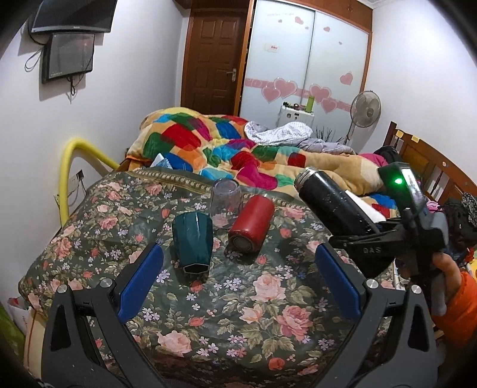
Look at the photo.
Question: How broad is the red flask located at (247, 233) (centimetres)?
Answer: Approx. 6.1 centimetres

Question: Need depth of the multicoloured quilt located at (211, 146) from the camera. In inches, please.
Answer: Approx. 34.1 inches

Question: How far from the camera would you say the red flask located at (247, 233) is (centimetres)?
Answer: Approx. 29.6 centimetres

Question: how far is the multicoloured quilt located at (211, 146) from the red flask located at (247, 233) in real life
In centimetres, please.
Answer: Approx. 65.6 centimetres

